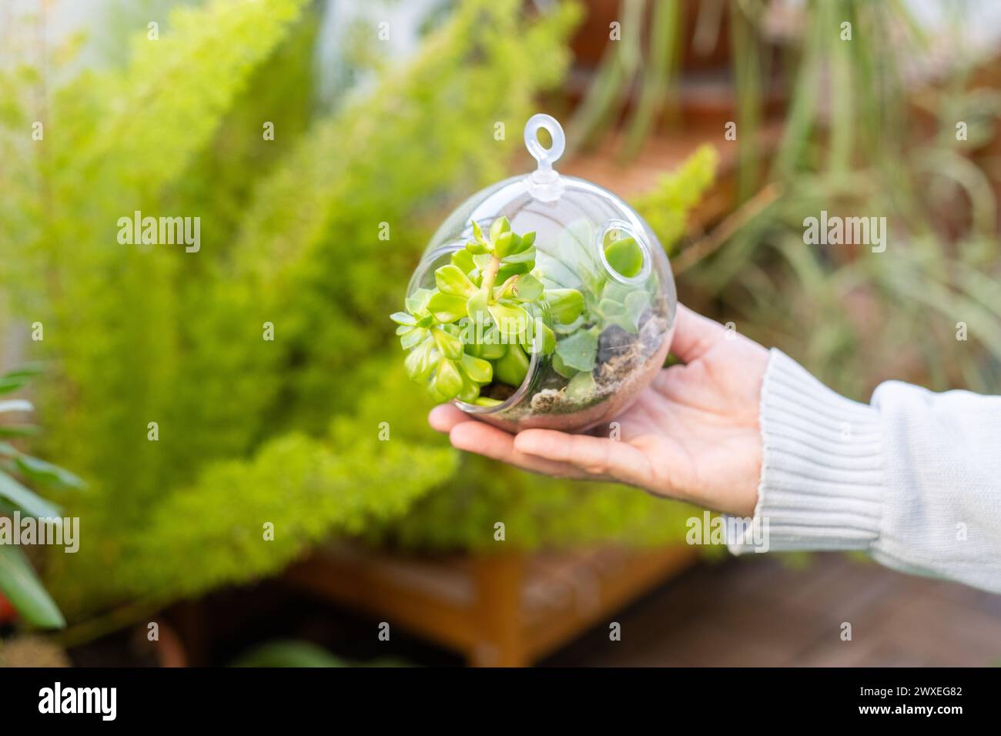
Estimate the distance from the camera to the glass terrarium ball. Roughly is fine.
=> 54 cm
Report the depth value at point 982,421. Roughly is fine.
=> 61 cm
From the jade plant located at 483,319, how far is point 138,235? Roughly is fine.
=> 31 cm
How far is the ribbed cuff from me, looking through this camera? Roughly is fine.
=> 62 cm
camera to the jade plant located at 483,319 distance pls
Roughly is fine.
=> 53 cm
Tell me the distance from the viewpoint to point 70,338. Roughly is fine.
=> 76 cm
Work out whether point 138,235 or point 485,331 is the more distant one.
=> point 138,235
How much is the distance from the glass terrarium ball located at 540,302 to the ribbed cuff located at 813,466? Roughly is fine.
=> 15 cm
